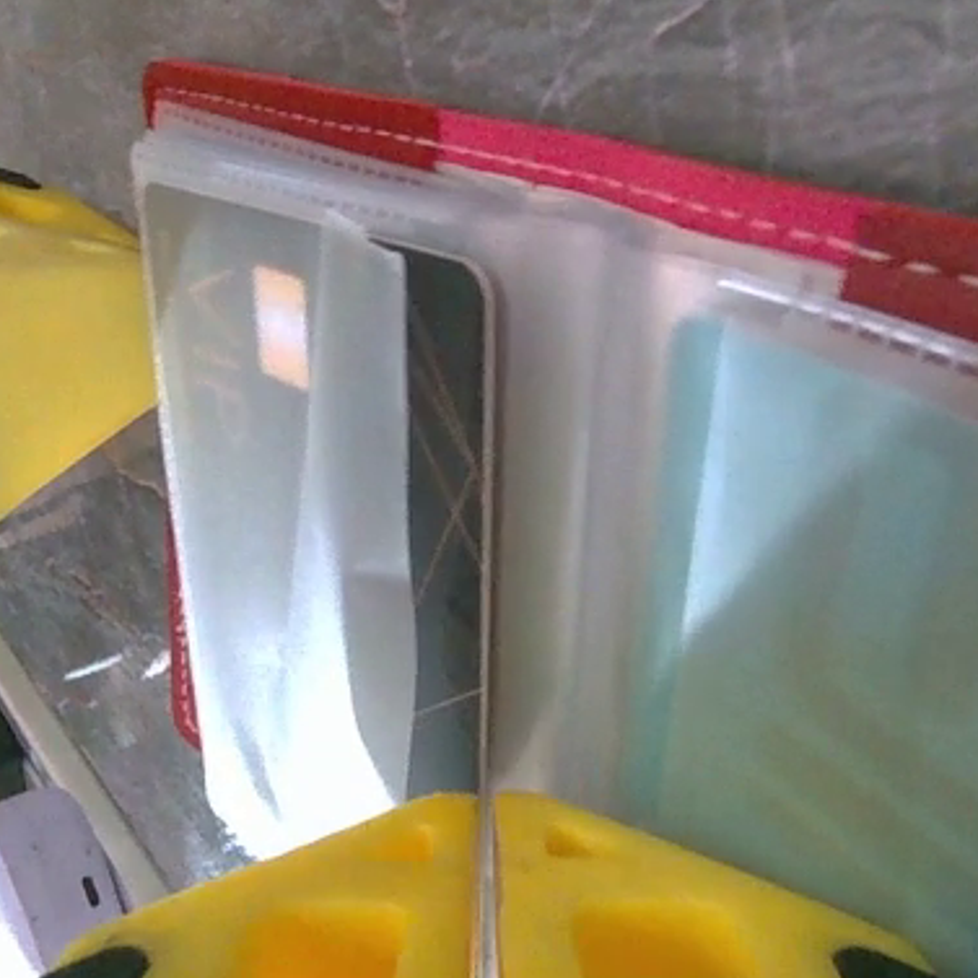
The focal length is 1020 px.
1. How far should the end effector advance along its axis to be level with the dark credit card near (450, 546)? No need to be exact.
1cm
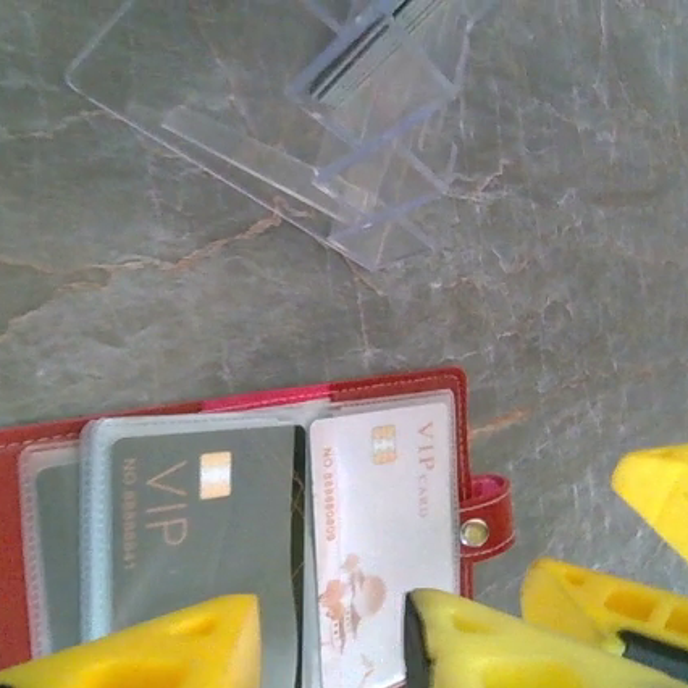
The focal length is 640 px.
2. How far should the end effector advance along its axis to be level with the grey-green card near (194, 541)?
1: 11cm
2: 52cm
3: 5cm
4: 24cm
3
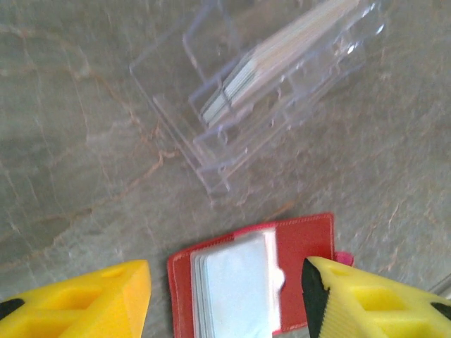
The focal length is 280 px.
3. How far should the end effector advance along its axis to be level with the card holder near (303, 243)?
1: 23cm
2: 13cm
2
